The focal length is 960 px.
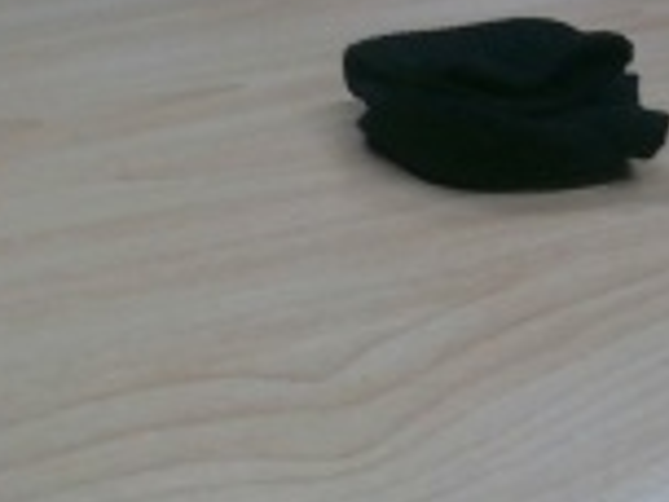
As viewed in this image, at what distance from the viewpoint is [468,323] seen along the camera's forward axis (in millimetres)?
231

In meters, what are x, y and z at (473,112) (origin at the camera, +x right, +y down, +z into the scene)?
(0.039, -0.039, 0.278)

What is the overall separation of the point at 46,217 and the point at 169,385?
87 mm

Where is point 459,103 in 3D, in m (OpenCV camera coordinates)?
(0.036, -0.042, 0.281)

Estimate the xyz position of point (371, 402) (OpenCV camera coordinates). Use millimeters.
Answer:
(8, 34, 208)

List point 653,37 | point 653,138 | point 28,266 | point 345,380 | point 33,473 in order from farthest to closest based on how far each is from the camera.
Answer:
point 653,37
point 653,138
point 28,266
point 345,380
point 33,473

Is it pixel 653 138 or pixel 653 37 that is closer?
pixel 653 138

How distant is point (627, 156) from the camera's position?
281 millimetres

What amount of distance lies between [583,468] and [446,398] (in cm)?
3.3

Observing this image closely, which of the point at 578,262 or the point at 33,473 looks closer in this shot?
the point at 33,473

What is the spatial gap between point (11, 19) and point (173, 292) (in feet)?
0.73

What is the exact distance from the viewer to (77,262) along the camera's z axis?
0.840ft

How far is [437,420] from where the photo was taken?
7.98 inches

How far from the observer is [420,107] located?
0.29 meters

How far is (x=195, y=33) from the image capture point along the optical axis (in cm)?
39.6

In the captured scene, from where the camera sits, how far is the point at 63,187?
0.951ft

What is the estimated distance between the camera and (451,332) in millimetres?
229

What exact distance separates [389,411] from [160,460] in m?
0.05

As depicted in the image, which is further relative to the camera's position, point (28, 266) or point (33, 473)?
point (28, 266)

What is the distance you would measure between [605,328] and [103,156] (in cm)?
16.5

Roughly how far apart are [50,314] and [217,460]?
69 millimetres

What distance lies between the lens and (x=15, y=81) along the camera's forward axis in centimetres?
35.8

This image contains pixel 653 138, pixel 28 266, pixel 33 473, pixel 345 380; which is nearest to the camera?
pixel 33 473
